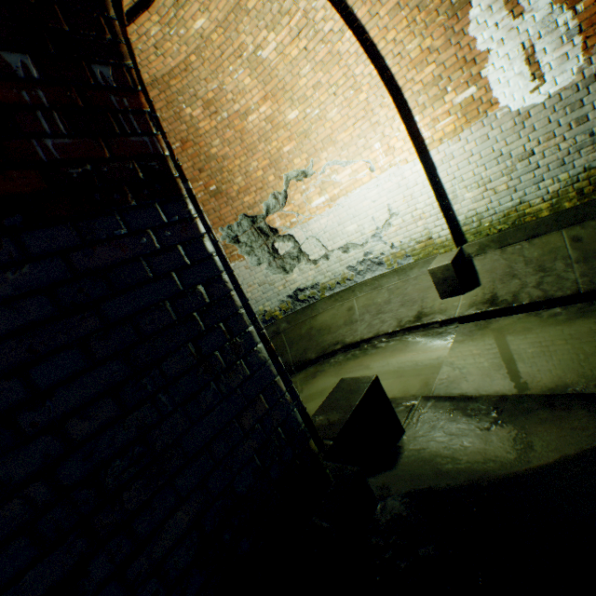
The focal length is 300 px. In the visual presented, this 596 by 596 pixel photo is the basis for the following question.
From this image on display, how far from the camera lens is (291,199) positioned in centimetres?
594

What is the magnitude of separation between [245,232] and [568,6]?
535 centimetres

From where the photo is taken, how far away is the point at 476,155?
4324 mm

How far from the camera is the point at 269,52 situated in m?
4.28

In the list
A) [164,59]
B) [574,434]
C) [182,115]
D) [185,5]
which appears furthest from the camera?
[182,115]

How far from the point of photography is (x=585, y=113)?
3562 millimetres

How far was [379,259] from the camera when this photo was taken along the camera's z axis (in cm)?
573

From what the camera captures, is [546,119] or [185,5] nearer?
[185,5]

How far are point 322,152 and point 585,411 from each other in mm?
5022

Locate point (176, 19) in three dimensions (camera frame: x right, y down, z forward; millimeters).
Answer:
(-1357, -3115, 3328)

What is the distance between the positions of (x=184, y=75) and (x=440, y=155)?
3.94 m

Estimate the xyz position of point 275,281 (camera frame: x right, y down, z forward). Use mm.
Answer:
(-491, -351, 6418)

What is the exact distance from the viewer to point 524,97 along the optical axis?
3.79 meters

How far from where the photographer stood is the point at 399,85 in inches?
173

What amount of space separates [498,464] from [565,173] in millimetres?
4082

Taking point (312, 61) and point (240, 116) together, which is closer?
point (312, 61)

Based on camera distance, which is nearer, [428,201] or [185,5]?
[185,5]

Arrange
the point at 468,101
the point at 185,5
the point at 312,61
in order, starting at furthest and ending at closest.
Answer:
the point at 312,61 → the point at 468,101 → the point at 185,5

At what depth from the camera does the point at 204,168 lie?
5566 mm

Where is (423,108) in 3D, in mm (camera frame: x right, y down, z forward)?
(1854, -2805, 4410)

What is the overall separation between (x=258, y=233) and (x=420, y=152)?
329 centimetres

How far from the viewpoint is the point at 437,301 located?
462 cm

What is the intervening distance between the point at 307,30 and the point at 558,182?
393 centimetres
